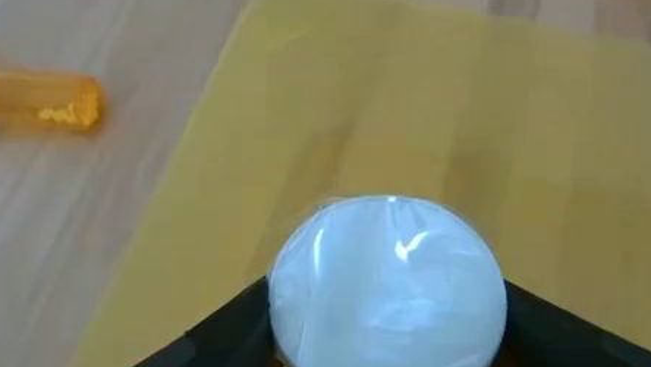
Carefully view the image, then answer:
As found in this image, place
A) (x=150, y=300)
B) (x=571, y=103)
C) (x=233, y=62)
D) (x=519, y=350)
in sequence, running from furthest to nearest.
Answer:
(x=233, y=62) > (x=571, y=103) > (x=150, y=300) > (x=519, y=350)

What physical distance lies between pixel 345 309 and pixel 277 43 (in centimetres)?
16.4

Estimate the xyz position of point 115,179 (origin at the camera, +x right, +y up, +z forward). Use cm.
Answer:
(-8.7, 0.1, 19.9)

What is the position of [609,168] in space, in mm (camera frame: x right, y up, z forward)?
(112, 6, 184)

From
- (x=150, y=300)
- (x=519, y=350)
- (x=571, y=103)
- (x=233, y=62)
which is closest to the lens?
(x=519, y=350)

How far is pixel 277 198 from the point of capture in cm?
18.9

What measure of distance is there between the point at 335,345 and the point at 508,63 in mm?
169

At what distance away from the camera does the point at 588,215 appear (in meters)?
0.176

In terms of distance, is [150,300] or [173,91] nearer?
[150,300]

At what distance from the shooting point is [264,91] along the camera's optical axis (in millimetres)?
211

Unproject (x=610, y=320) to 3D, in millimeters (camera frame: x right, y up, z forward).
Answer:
(100, -48, 159)

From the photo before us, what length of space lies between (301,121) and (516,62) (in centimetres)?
9.7

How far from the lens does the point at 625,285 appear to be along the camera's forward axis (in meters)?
0.164

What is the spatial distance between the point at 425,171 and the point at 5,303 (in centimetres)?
17.0

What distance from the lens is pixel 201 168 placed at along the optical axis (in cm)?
19.8

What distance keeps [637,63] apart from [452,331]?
18.3cm

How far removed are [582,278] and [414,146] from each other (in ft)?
0.263

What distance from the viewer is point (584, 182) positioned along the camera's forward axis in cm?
18.2

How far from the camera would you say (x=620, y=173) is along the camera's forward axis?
18.2 cm

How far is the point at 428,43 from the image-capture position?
216mm

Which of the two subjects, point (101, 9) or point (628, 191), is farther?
point (101, 9)

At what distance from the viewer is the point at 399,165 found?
0.191 m
